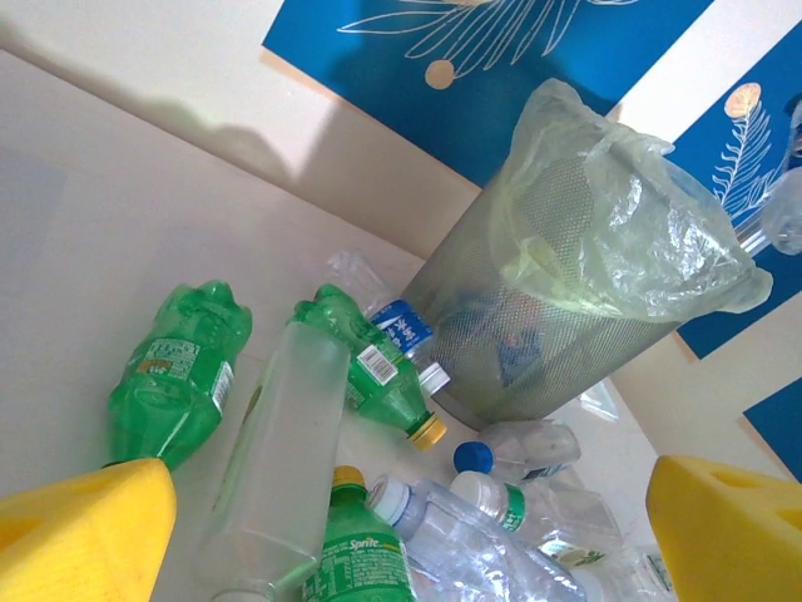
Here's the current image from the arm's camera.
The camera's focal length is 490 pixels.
1. If you extend the line from the green bottle @ (168, 398) through the blue cap @ (471, 457) beyond the blue cap @ (471, 457), does it keep heading right or left horizontally?
(a) right
(b) left
a
2. If a sheet were pulled sideways across the picture so it covered the blue cap @ (471, 457) before the green bottle @ (168, 398), which side would it come from, left or right?
(a) left
(b) right
b
